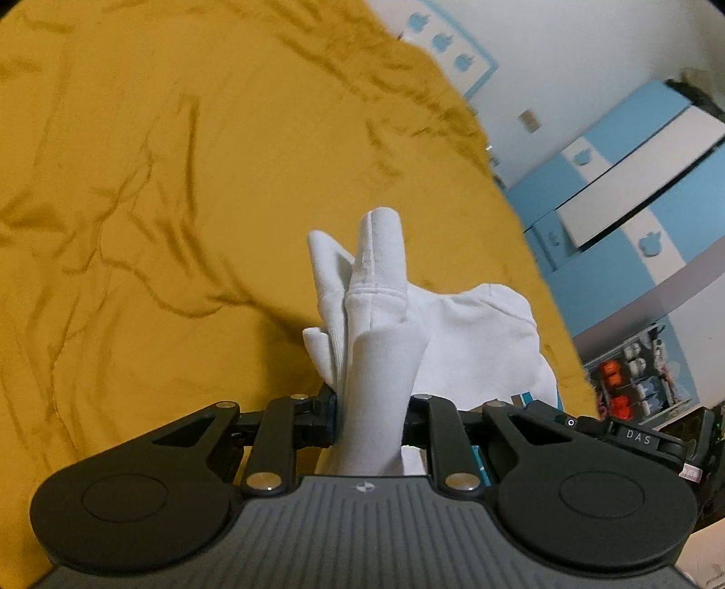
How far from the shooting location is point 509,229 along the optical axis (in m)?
0.909

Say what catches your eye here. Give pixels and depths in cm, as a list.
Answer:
- mustard quilted bedspread (159, 204): 21.4 cm

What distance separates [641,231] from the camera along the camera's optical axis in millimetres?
1270

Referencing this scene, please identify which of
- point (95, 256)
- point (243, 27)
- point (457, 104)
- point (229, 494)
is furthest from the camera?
point (457, 104)

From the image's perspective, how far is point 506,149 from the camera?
1.902 m

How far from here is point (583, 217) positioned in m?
1.605

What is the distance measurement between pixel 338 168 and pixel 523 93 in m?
1.867

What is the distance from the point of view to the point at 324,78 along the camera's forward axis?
63.1cm

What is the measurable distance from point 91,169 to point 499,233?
81.9 centimetres

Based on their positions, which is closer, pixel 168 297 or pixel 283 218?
pixel 168 297

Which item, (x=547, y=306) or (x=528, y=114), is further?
(x=528, y=114)

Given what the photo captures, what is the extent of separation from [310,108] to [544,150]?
2072 millimetres

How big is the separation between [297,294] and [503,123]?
208.1 cm

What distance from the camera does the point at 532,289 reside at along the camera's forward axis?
0.729 metres

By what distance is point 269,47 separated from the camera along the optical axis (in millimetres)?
544

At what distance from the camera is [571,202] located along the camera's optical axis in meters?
1.703

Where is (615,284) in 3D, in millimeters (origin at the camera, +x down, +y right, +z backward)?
(-99, 1288, -1364)

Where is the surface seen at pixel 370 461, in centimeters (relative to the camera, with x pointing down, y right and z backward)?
(4.9, 0.2, -9.8)
